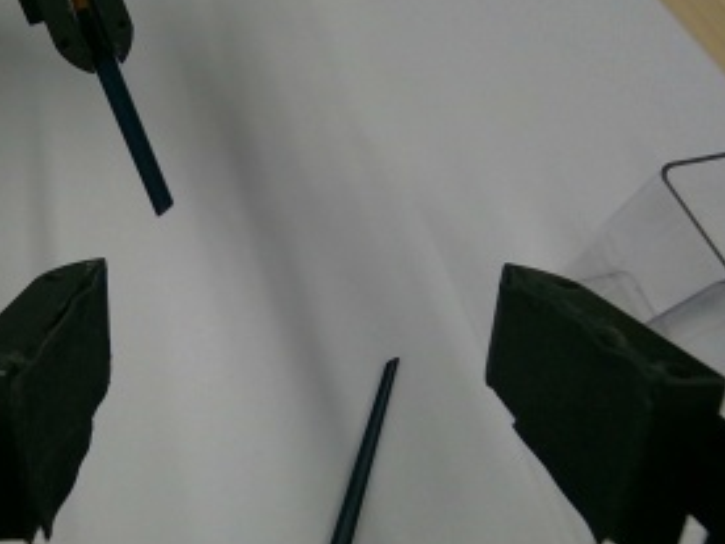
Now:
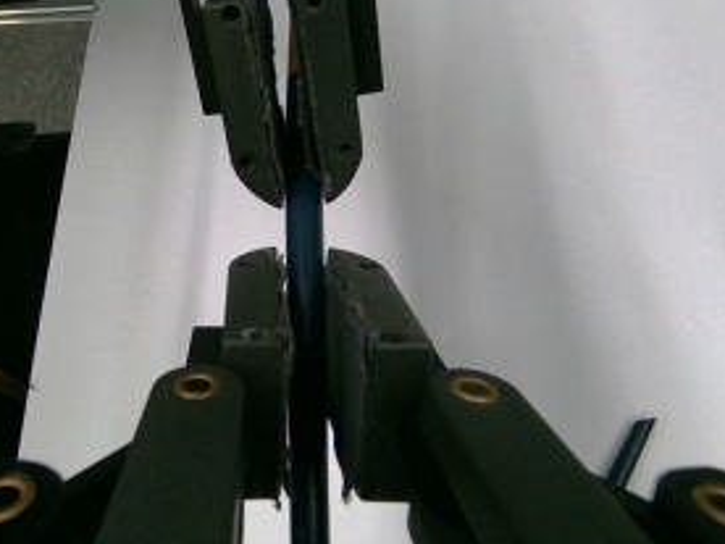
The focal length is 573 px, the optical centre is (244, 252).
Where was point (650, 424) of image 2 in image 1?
[395, 364]
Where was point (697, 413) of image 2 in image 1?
[425, 347]
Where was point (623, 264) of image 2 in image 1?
[363, 250]
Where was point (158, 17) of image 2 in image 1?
out of view
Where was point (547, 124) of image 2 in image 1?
[297, 156]
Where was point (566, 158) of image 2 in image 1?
[313, 180]
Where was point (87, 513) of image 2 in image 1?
on the gripper
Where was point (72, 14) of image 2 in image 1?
out of view
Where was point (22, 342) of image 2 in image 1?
out of view
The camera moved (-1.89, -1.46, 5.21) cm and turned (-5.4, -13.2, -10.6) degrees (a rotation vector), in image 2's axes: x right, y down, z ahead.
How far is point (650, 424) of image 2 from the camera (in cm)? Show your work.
Same point in image 1: (395, 364)
Lens distortion: small
With the camera's turn undone = (395, 364) rotated by (5.4, 13.2, 10.6) degrees = (522, 357)
Disparity in x = 522 − 650 = -128 px
Pixels from centre = 522 − 244 = 278 px
Depth = (focal length × move right − pixels from centre × move ahead) / disparity = (573 × (-1.89) − 278 × 5.21) / (-128) = (-1082.97 − 1448.38) / (-128) = -2531.35 / (-128) = 19.8 cm
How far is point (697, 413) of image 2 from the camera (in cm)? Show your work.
Same point in image 1: (425, 347)
Lens distortion: small
With the camera's turn undone = (425, 347) rotated by (5.4, 13.2, 10.6) degrees = (561, 346)
Disparity in x = 561 − 697 = -136 px
Pixels from centre = 561 − 244 = 317 px
Depth = (focal length × move right − pixels from centre × move ahead) / disparity = (573 × (-1.89) − 317 × 5.21) / (-136) = (-1082.97 − 1651.57) / (-136) = -2734.54 / (-136) = 20.1 cm
